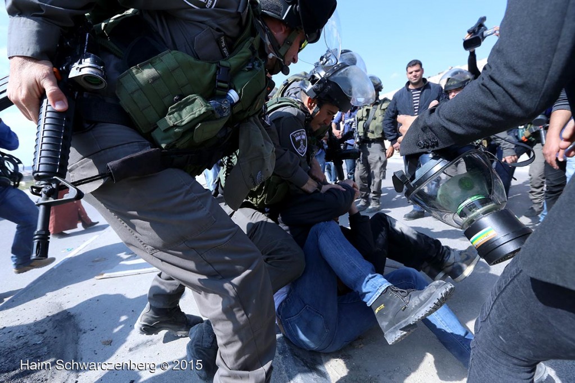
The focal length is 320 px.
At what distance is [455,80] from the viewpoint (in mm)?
3559

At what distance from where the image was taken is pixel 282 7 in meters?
1.46

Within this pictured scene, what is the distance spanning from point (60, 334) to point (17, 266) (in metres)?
1.35

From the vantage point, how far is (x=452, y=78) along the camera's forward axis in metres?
3.60

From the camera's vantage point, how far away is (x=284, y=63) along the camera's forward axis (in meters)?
1.58

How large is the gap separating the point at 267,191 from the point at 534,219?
2765 millimetres

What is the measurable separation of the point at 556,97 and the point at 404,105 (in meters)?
3.50

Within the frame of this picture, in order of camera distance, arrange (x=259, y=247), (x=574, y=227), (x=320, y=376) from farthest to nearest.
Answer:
(x=259, y=247) → (x=320, y=376) → (x=574, y=227)

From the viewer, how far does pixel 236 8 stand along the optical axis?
3.73 ft

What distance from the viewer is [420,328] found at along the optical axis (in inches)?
65.7

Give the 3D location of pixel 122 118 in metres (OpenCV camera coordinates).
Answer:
(-0.53, -0.23, 1.03)

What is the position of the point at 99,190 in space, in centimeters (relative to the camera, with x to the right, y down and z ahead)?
(-60, 0, 102)

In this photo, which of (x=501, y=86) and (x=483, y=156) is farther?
(x=483, y=156)

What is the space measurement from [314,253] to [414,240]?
637mm

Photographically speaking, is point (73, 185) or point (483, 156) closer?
point (73, 185)

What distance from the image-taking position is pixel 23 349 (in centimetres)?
169

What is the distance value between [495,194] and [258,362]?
105 centimetres

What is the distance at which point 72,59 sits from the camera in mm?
946

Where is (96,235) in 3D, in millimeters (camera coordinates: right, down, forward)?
(-2426, 559, 4082)

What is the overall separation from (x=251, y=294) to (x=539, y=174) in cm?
334

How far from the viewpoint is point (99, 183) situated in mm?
963

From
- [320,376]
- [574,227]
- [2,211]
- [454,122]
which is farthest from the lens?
[2,211]

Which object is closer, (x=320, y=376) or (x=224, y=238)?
(x=224, y=238)
